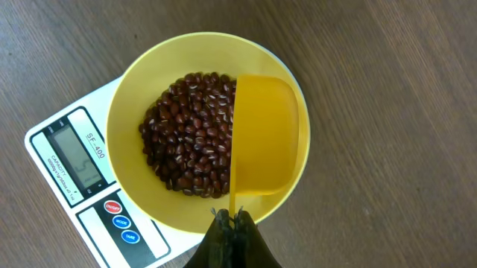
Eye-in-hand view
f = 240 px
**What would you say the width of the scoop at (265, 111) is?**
Around 2.9 cm, I'd say.

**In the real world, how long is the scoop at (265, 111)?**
Around 5.4 cm, longest side.

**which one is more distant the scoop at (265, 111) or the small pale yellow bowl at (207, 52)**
the small pale yellow bowl

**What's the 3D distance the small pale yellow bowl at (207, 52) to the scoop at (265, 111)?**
I get 7.5 cm.

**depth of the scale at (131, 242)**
20.0 cm from the camera.

